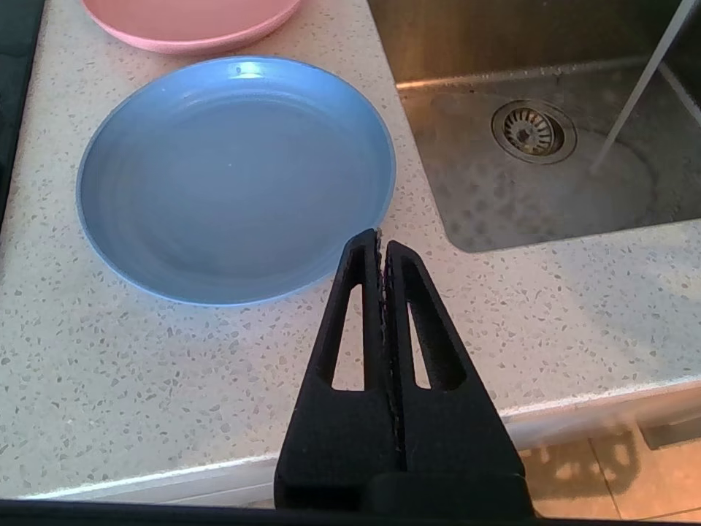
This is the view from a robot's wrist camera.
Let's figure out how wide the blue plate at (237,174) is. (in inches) 7.6
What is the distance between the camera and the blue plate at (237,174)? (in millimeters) 320
